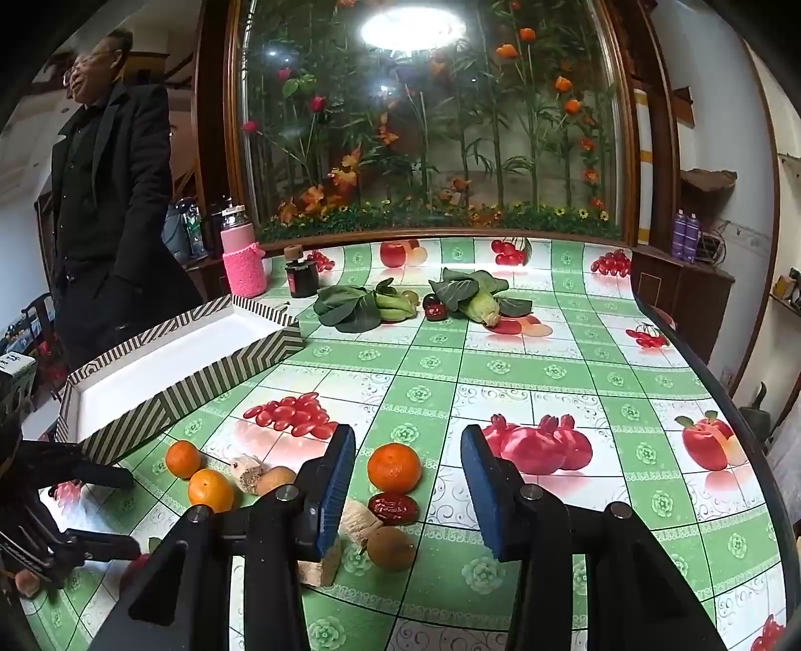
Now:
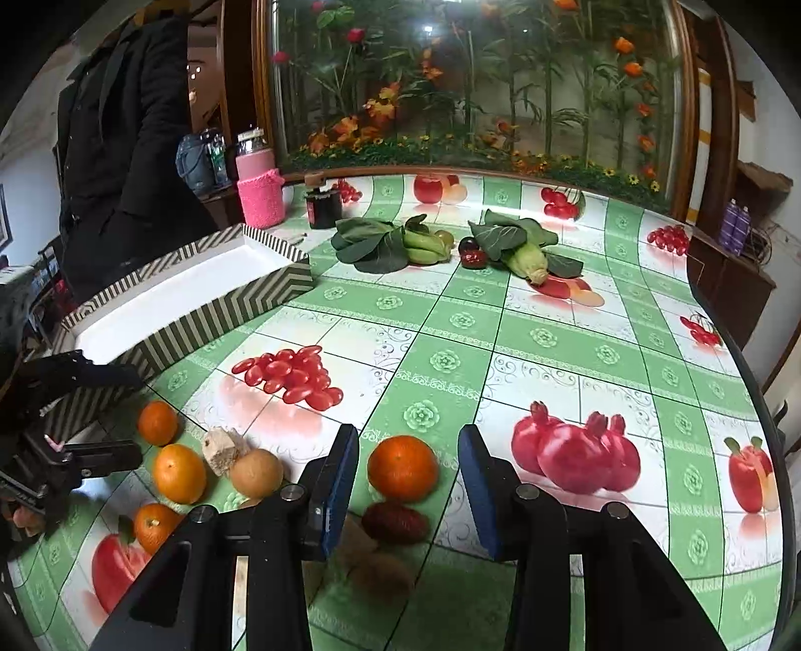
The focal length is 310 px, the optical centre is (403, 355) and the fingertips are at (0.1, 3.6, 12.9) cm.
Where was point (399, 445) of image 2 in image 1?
[390, 450]
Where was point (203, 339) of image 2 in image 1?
[213, 392]
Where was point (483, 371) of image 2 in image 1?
[450, 397]
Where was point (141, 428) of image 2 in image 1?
[168, 462]
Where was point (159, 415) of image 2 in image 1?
[185, 450]
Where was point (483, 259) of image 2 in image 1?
[444, 311]
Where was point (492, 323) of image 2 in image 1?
[455, 361]
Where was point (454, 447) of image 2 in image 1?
[434, 453]
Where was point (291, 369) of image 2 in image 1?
[295, 411]
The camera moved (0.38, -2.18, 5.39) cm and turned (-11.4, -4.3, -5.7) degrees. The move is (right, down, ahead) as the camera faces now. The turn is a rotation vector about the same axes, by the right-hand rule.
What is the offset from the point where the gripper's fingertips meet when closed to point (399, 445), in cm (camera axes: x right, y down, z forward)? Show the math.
In image 1: (390, 450)
Lens distortion: small
Without the rotation = (390, 450) rotated by (11.4, 4.3, 5.7) degrees = (407, 385)
Shift in y = 385 - 445 = -60 px
Pixels from centre = 385 - 355 = 30 px
Depth = (focal length * move down - pixels from centre * move ahead) / shift = (310 * (-2.18) - 30 * 5.39) / (-60) = (-675.8 - 161.7) / (-60) = -837.5 / (-60) = 14.0 cm
Right of the camera = (x - centre x) * depth / focal length = (399 - 403) * 14.0 / 310 = -0.2 cm
Down from the camera = (y - centre y) * depth / focal length = (445 - 355) * 14.0 / 310 = 4.1 cm
From the fingertips = (right, down, depth) - fingertips = (-0.2, 4.1, 14.0) - (0.1, 3.6, 12.9) = (-0.3, 0.5, 1.1) cm
Would closing now pinch that exact spot? maybe
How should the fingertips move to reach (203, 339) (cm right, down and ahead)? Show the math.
In image 1: (213, 392)
Lens distortion: noticeable, but triangulation still works here
Without the rotation = (213, 392) rotated by (11.4, 4.3, 5.7) degrees = (244, 313)
Shift in x = 244 - 203 = 41 px
Pixels from centre = 244 - 403 = -159 px
Depth = (focal length * move right - pixels from centre * move ahead) / shift = (310 * 0.38 - (-159) * 5.39) / 41 = (117.8 - (-857.01)) / 41 = 974.81 / 41 = 23.8 cm
Right of the camera ~ -18.1 cm
Down from the camera ~ -1.5 cm
From the fingertips = (right, down, depth) - fingertips = (-18.1, -1.5, 23.8) - (0.1, 3.6, 12.9) = (-18.2, -5.1, 10.9) cm
Would closing now pinch that exact spot? no
